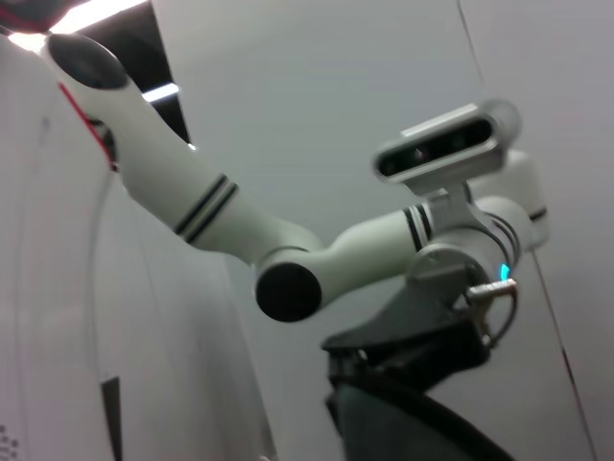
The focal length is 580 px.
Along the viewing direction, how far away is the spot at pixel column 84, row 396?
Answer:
32.6 centimetres
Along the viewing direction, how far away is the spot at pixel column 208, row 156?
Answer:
78.9 centimetres
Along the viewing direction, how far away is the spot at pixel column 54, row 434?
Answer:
29.0 centimetres
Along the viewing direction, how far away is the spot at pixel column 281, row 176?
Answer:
76.8 centimetres
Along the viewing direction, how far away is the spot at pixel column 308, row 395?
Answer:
74.8 centimetres
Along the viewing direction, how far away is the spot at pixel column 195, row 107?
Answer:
79.6 centimetres
